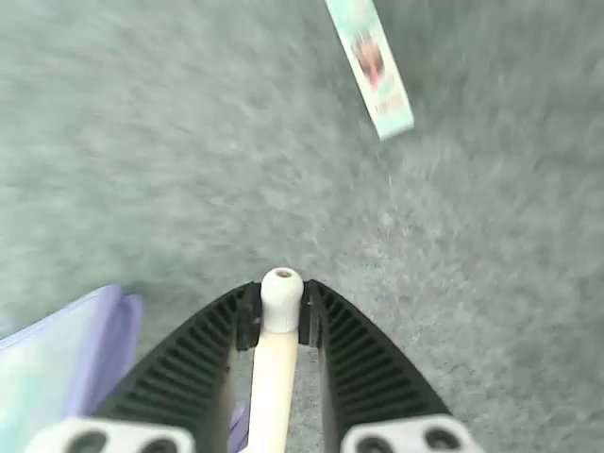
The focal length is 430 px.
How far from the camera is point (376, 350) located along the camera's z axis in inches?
4.01

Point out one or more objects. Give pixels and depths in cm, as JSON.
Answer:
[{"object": "small printed packet", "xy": [370, 61], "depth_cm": 18.7}, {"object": "white pen", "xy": [271, 377], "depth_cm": 13.4}]

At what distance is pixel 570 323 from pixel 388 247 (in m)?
0.098

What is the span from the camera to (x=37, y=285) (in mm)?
257

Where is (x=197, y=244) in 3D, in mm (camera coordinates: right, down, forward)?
(-54, 12, 233)

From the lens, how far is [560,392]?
225 millimetres

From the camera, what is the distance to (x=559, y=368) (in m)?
0.222

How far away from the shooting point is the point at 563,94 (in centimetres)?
18.7

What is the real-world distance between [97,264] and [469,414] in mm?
224

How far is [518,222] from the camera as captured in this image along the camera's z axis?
8.06 inches

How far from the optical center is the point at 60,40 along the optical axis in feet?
0.691

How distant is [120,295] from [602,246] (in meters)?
0.252

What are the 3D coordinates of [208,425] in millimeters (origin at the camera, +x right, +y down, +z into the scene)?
(-17, 38, 80)

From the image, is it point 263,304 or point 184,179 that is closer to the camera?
point 263,304

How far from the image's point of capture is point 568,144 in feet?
0.630

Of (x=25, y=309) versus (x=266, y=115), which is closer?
(x=266, y=115)

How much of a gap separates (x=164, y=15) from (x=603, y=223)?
0.226 m
